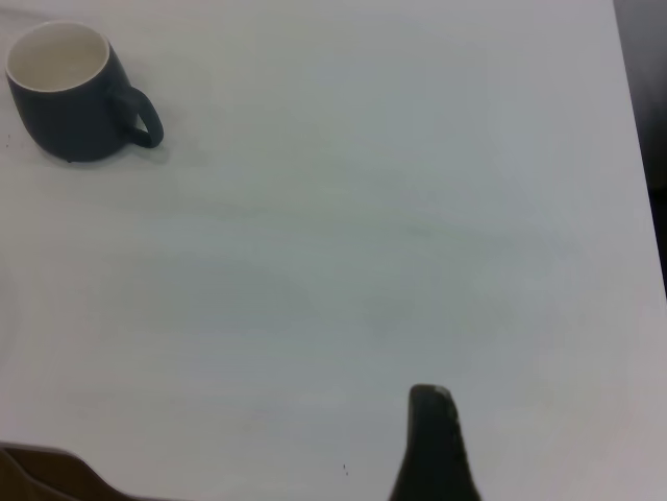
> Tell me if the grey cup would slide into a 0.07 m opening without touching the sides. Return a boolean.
false
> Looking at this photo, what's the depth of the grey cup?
about 0.486 m
